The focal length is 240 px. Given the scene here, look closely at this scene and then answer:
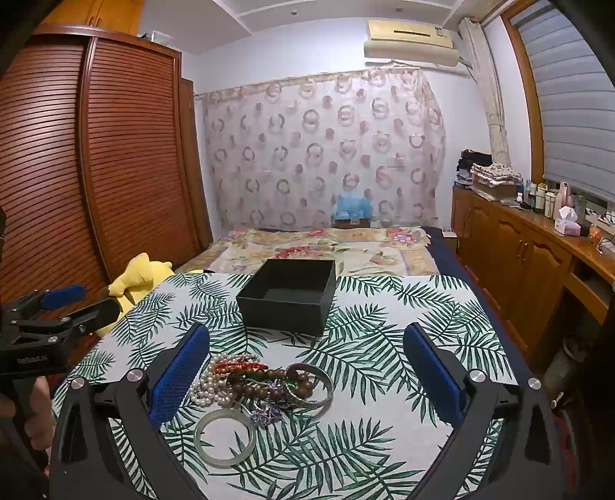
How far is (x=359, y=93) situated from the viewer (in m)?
1.700

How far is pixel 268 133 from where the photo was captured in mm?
1988

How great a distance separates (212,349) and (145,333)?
0.159 meters

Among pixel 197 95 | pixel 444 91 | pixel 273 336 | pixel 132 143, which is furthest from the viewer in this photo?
pixel 197 95

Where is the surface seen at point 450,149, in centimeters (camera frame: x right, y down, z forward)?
(133.7, -101.9, 173.0)

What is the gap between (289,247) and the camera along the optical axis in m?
1.424

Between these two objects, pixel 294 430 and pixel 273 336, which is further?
pixel 273 336

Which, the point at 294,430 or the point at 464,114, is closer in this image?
the point at 294,430

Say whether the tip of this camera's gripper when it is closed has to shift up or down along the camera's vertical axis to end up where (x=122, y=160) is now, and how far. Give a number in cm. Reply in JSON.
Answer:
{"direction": "up", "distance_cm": 50.7}

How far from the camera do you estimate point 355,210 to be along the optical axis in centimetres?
207.9

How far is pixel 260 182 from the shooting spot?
219.4 cm

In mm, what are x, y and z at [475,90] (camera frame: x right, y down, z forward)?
(1634, -1626, 1387)

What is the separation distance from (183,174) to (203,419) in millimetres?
1446

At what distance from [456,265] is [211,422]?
3.876 feet

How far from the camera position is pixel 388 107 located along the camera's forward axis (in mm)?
1699

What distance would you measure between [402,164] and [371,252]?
1.157m

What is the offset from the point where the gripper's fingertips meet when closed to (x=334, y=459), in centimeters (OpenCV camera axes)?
(2.6, 15.3, 3.4)

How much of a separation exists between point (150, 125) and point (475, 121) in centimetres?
259.7

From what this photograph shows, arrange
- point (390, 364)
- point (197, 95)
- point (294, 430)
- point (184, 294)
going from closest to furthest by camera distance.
point (294, 430)
point (390, 364)
point (184, 294)
point (197, 95)

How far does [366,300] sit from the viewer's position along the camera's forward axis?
0.390m

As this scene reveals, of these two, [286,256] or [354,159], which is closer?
[286,256]

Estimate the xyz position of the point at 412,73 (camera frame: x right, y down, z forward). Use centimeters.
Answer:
(96.6, -169.1, 148.7)

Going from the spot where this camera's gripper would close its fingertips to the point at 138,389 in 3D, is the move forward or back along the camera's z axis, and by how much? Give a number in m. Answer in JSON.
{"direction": "back", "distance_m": 0.073}

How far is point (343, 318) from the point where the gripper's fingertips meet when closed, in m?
0.241

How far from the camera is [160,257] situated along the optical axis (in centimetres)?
112.5

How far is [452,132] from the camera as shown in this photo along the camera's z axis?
1.652 m

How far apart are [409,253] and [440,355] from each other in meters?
1.218
